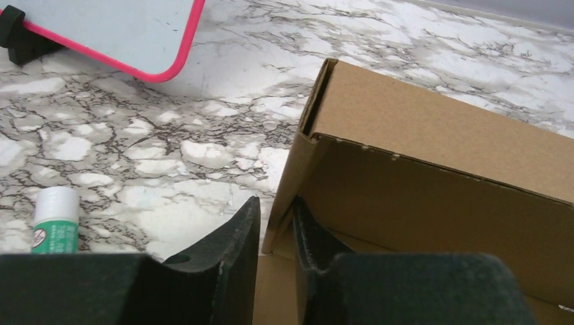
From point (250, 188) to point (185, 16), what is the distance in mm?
127

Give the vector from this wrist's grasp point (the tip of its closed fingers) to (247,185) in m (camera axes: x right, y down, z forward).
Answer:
(-0.023, -0.005, 0.062)

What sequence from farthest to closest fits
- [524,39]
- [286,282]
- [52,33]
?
[524,39] > [52,33] > [286,282]

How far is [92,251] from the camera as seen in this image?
0.547ft

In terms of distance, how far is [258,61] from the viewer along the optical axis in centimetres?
29.7

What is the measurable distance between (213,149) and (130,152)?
0.058 m

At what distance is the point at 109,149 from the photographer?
0.207 m

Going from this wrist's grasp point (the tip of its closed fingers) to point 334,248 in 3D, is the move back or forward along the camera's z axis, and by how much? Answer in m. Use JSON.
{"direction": "back", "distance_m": 0.066}

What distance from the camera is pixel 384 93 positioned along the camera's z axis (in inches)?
3.49

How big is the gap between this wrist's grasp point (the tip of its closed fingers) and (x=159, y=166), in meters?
0.104

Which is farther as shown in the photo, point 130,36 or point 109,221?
point 130,36

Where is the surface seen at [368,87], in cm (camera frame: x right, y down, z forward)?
(2.4, -2.4, 8.8)

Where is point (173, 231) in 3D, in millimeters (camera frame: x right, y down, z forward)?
(-72, 41, 182)

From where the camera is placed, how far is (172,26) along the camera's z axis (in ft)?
0.669

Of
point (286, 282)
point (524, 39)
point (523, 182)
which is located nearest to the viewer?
point (523, 182)

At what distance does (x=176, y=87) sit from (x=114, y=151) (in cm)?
7.9

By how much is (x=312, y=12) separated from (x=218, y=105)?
213mm

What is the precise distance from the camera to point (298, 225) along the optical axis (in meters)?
0.103

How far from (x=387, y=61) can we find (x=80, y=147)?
315 millimetres

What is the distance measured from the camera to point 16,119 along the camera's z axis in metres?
0.207

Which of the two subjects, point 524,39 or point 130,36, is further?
point 524,39

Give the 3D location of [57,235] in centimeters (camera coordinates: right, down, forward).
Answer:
(-12.1, 3.6, 15.1)

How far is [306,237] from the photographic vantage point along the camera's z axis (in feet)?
0.299

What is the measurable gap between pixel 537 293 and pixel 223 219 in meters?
0.211

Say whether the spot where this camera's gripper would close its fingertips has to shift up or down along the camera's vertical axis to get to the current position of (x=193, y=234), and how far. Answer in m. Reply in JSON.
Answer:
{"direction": "down", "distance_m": 0.024}

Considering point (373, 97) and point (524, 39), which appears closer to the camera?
point (373, 97)

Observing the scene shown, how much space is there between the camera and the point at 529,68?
40.0 centimetres
